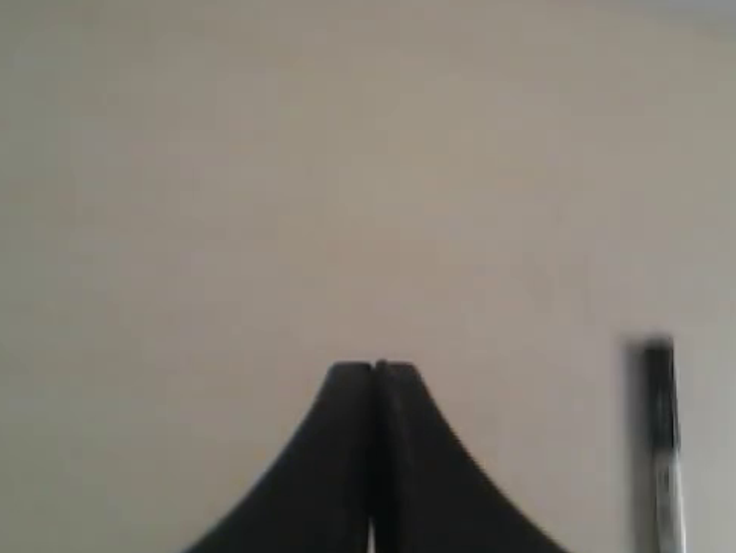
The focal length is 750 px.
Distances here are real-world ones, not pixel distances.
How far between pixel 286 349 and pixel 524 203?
185mm

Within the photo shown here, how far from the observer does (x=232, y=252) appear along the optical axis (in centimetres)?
42.4

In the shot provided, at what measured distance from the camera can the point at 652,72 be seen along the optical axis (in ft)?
1.820

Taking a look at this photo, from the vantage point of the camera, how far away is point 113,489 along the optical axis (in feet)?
1.223

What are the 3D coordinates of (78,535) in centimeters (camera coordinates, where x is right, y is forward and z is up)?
(-13.4, 36.4, -11.9)

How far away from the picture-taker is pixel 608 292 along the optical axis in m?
0.483

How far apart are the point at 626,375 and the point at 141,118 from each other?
330mm

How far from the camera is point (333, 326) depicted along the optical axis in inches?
16.80

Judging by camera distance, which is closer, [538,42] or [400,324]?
[400,324]

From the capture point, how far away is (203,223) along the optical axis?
425mm

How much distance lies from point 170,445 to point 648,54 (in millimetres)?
436

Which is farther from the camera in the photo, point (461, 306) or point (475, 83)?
point (475, 83)

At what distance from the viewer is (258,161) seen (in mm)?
446

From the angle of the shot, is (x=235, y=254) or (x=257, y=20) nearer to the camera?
(x=235, y=254)

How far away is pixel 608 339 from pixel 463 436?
11.7cm

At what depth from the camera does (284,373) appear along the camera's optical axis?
0.412 meters

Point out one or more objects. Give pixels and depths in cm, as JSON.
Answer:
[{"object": "marker", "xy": [661, 452], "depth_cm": 45.5}]

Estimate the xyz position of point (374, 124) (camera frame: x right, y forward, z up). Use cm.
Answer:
(0.4, 47.6, 9.8)
